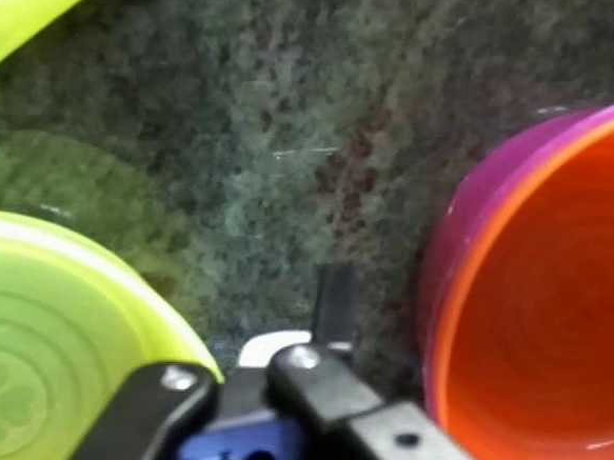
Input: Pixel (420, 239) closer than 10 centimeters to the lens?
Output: No.
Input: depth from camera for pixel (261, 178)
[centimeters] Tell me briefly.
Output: From where the picture was taken, pixel (261, 178) is about 19.8 centimeters away.
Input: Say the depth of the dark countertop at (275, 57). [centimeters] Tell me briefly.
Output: The dark countertop at (275, 57) has a depth from the camera of 19.0 centimeters.
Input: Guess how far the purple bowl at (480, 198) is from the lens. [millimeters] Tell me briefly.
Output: The purple bowl at (480, 198) is at a depth of 174 millimeters.
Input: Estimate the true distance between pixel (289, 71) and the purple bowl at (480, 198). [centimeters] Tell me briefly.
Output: distance from pixel (289, 71) to the purple bowl at (480, 198) is roughly 5.7 centimeters
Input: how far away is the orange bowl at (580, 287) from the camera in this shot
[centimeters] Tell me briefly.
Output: The distance from the camera to the orange bowl at (580, 287) is 22.3 centimeters.
